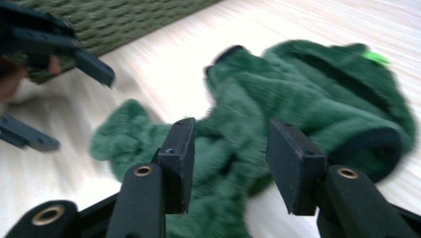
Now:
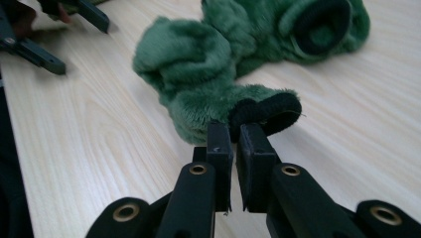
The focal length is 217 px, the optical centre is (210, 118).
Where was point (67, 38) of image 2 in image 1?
[48, 110]
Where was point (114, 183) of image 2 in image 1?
out of view
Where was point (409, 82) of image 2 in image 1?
out of view
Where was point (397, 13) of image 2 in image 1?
out of view
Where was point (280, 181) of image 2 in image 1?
on the gripper
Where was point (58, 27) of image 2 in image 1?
[39, 92]
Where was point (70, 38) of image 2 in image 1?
[52, 111]
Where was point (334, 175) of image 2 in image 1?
out of view
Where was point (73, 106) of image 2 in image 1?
hidden
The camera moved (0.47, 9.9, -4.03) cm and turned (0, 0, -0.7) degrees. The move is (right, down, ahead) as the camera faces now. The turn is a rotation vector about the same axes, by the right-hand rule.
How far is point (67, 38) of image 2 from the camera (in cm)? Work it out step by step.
Same point in image 1: (48, 110)
Lens distortion: small
Without the rotation = (48, 110) rotated by (0, 0, 0.7) degrees = (48, 108)
Disparity in y = 108 - 38 = 70 px
Pixels from centre = 108 - 118 = -10 px
Depth = (focal length * move down - pixels from centre * move ahead) / disparity = (217 * 9.9 - (-10) * (-4.03)) / 70 = (2148.3 - 40.3) / 70 = 2108 / 70 = 30.1 cm
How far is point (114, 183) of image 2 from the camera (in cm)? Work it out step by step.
Same point in image 1: out of view, so can't triangulate
Estimated depth ~ 16.0 cm
